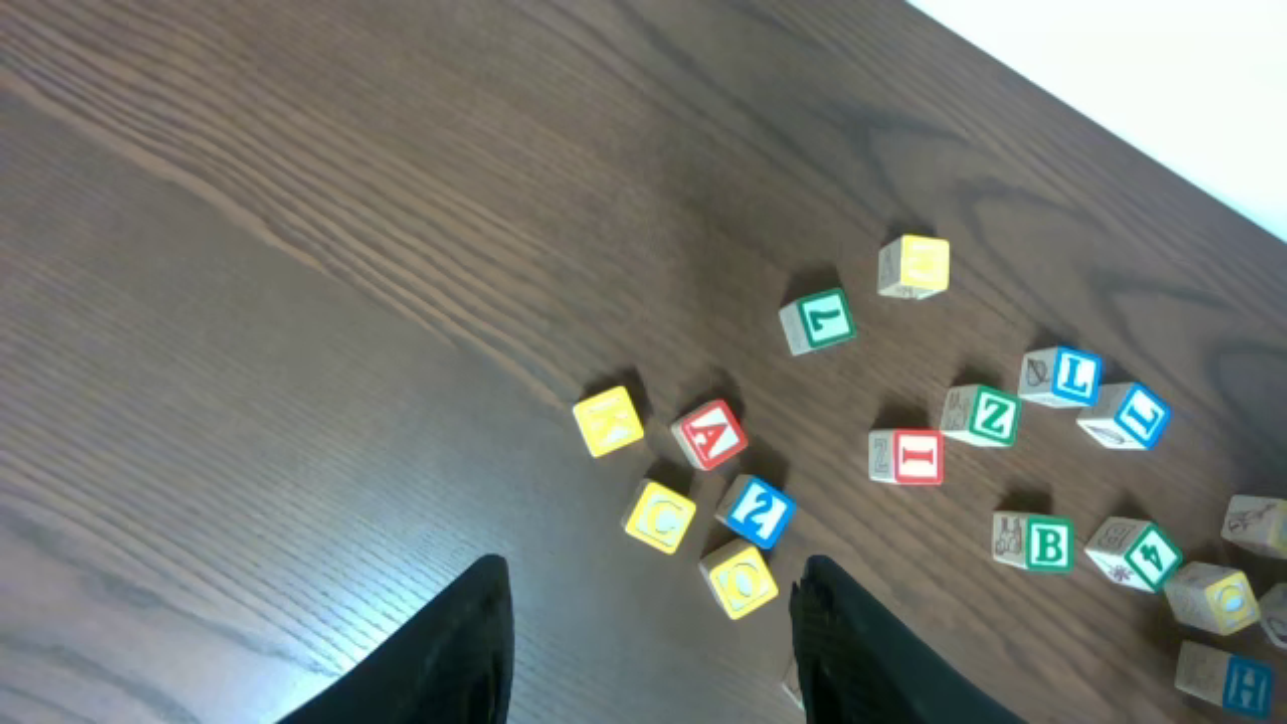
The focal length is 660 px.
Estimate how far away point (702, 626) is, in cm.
37.5
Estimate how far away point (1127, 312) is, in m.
0.433
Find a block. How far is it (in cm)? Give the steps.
Location: (1129, 419)
Edges: (1105, 445), (1147, 390)
Size in the image = sqrt((1147 - 1105)**2 + (445 - 390)**2) = 69 px
Actual size ~ 4.0 cm
Depth = focal length * actual size / size in the image = 660 * 4.0 / 69 = 38.3 cm
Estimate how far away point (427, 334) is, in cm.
37.4
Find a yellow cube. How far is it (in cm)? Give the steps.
Location: (606, 411)
Edges: (596, 394), (619, 448)
Size in the image = sqrt((619 - 596)**2 + (448 - 394)**2) = 59 px
Actual size ~ 3.1 cm
Depth = focal length * actual size / size in the image = 660 * 3.1 / 59 = 34.7 cm
